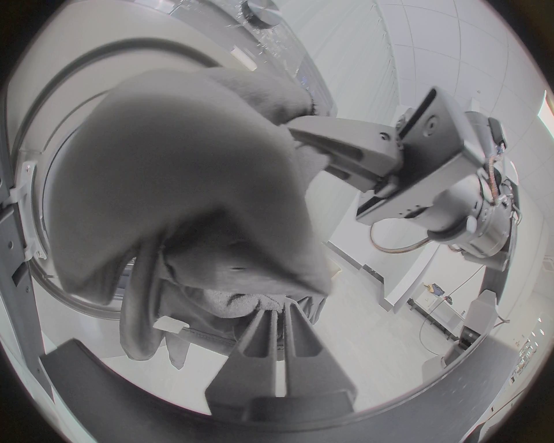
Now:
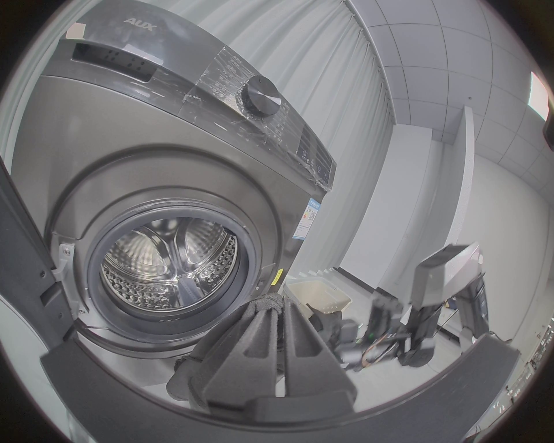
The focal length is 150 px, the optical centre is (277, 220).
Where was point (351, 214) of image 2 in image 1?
[345, 188]
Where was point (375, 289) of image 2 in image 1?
[362, 266]
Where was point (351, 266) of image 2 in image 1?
[340, 241]
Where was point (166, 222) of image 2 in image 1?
hidden
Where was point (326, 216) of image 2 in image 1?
[319, 186]
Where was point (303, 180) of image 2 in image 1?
hidden
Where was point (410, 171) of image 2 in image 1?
hidden
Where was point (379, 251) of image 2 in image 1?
[369, 229]
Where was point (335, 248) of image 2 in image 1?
[326, 221]
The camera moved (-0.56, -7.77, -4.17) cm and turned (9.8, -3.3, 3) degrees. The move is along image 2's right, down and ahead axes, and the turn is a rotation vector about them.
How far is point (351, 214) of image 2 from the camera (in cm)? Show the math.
In image 1: (345, 188)
Lens distortion: too large to triangulate
Estimated depth ≈ 186.8 cm
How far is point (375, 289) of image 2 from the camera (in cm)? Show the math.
In image 1: (362, 266)
Lens distortion: too large to triangulate
Estimated depth ≈ 189.8 cm
